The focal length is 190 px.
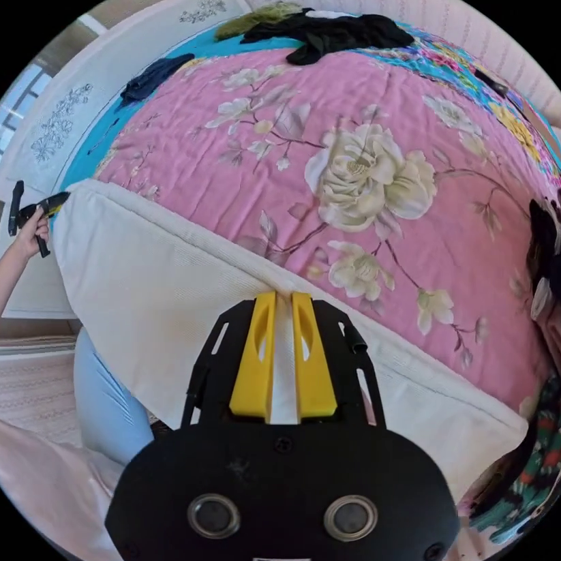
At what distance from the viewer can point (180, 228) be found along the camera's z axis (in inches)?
7.77

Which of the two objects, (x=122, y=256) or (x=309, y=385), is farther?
(x=122, y=256)

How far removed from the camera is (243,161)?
0.715 feet

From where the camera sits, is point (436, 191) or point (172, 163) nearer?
point (436, 191)

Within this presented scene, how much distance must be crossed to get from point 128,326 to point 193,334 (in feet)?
0.37

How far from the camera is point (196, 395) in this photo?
0.196 ft

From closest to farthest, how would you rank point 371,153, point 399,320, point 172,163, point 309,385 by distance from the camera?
point 309,385 → point 399,320 → point 371,153 → point 172,163

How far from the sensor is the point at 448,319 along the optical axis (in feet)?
0.46

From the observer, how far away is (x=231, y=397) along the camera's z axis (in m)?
0.06

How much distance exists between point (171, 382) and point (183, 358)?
38mm

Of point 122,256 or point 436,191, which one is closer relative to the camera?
point 436,191

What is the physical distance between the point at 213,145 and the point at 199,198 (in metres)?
0.09

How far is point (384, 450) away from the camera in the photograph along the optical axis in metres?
0.04

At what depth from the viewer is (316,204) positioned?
0.19m

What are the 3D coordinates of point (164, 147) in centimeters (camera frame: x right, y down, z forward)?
(-19.7, -23.1, 24.9)

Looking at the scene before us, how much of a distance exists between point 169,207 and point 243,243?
0.424ft

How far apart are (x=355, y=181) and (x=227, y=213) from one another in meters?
0.15

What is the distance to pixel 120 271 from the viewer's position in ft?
0.70

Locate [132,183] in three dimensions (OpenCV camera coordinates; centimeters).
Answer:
(-25.5, -17.2, 25.0)

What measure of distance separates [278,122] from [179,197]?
171mm

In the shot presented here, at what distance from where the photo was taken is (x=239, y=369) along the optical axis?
7.0 cm

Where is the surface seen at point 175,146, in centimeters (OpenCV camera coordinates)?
(-17.1, -22.1, 24.4)

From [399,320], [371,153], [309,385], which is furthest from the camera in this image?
[371,153]
